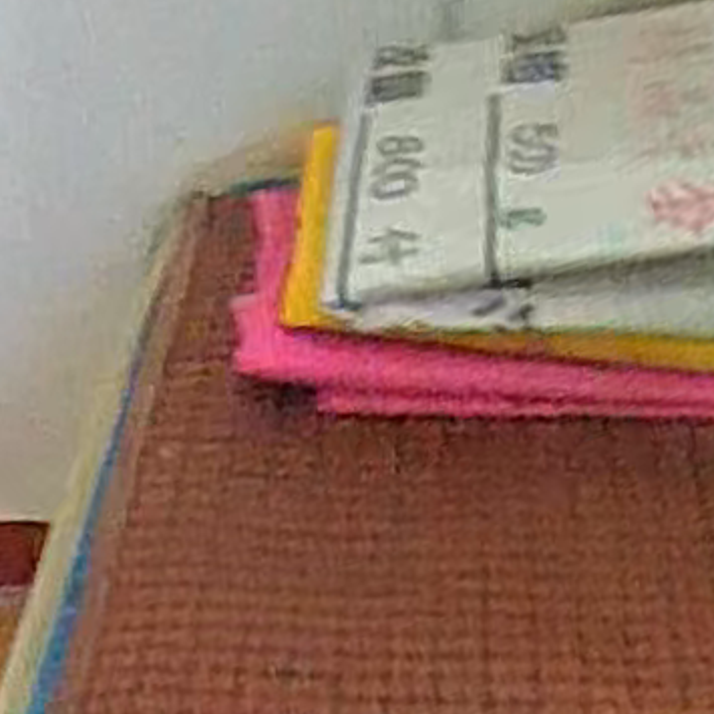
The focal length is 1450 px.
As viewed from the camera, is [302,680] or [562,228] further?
[562,228]

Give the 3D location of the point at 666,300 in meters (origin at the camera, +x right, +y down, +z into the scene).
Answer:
(0.206, -0.038, 0.955)

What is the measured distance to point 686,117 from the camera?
102.2 centimetres

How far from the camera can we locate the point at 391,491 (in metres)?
0.982

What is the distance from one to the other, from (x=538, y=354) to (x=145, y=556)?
29.4 cm

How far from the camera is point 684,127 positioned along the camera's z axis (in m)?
1.011

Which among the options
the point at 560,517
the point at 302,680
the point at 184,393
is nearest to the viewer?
the point at 302,680

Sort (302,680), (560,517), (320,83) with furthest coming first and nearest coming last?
(320,83) > (560,517) > (302,680)

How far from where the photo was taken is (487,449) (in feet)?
3.304

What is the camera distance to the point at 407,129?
109.3 centimetres

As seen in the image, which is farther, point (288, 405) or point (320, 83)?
point (320, 83)

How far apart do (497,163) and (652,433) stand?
0.218 metres

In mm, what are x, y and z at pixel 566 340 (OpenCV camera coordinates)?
(142, -11, 979)

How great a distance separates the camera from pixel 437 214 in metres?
0.996

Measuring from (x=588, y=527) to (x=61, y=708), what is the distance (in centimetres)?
34.5

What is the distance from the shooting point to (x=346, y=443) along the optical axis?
3.331 ft

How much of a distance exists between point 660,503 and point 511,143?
0.278 meters

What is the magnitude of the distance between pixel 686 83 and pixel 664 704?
1.575ft

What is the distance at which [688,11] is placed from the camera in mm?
1130

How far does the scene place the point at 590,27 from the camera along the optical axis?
1.127m

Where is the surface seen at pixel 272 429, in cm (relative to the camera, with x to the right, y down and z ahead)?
(-5.9, 5.1, 102.3)

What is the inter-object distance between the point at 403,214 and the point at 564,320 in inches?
5.33

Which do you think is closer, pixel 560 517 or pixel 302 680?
pixel 302 680
